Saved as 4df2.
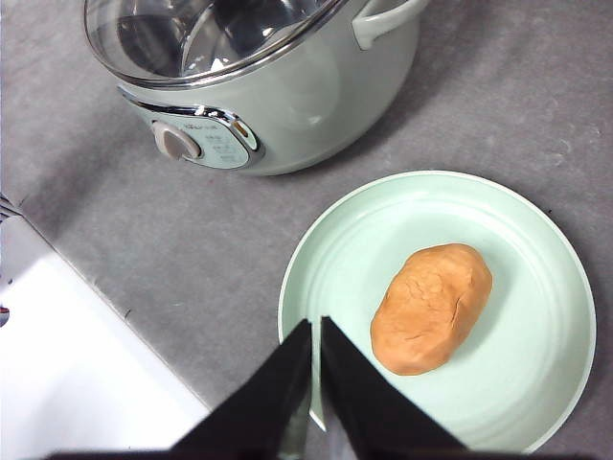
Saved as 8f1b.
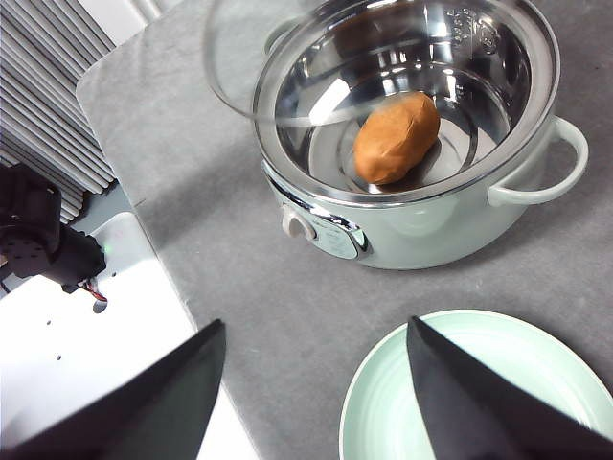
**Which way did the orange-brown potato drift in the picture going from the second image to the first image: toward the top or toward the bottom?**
Toward the bottom

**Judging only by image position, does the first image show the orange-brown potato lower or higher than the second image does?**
Lower

